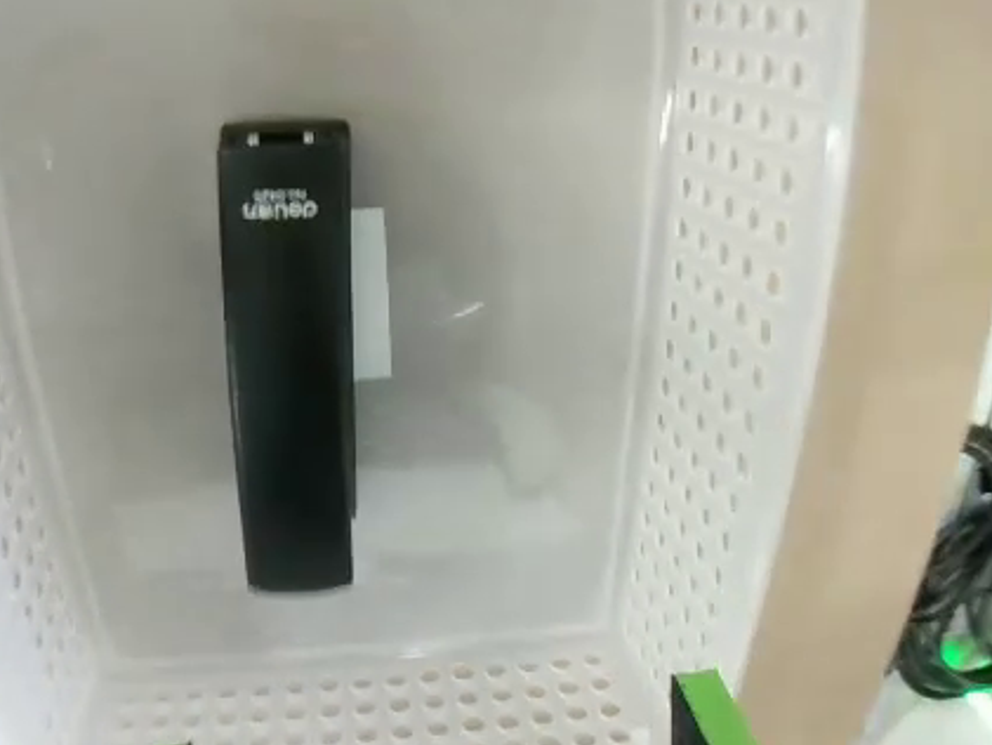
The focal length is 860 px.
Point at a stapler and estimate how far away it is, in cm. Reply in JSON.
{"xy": [293, 352], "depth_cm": 19.4}
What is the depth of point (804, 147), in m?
0.160
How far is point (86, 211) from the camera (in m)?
0.210
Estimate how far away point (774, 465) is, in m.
0.194
